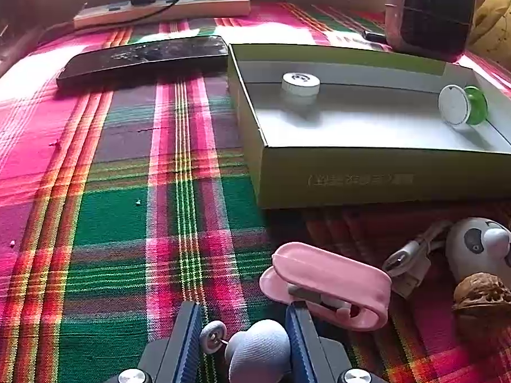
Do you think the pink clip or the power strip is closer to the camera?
the pink clip
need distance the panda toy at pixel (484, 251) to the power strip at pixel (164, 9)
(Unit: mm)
471 millimeters
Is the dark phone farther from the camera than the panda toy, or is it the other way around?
the dark phone
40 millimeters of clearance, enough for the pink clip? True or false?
true
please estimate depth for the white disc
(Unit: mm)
115 millimeters
